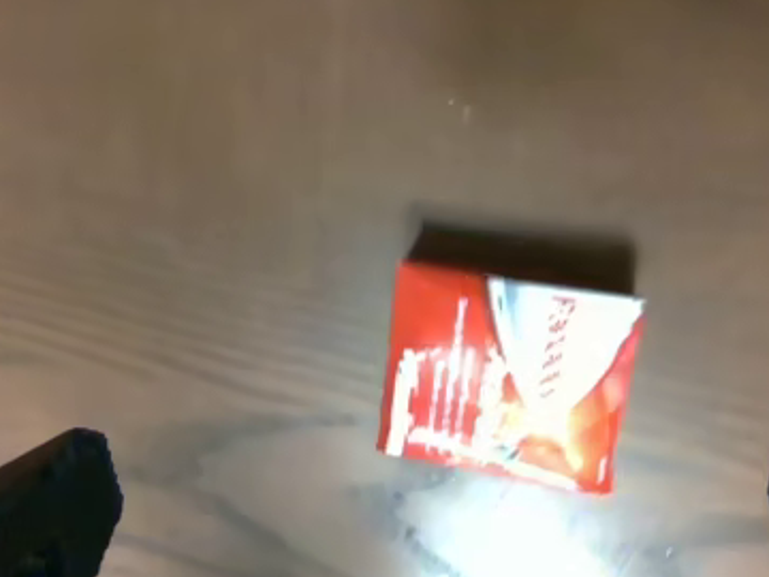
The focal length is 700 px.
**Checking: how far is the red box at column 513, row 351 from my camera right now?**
24 centimetres

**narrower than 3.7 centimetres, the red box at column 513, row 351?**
No

